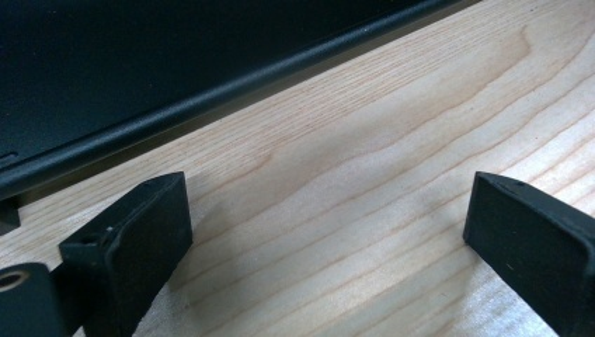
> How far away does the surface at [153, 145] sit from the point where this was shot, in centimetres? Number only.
12.8
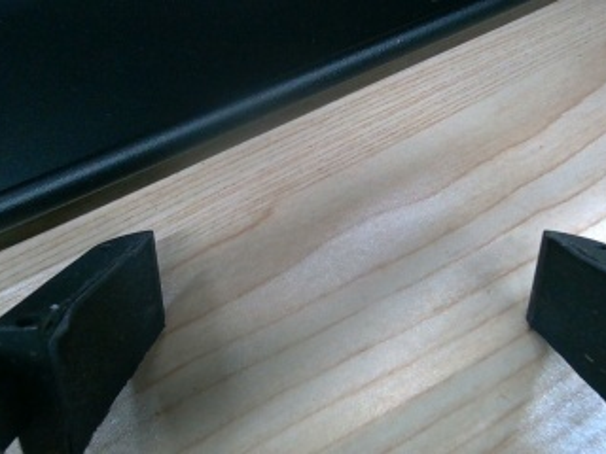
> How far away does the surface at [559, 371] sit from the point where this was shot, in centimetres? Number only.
10.8
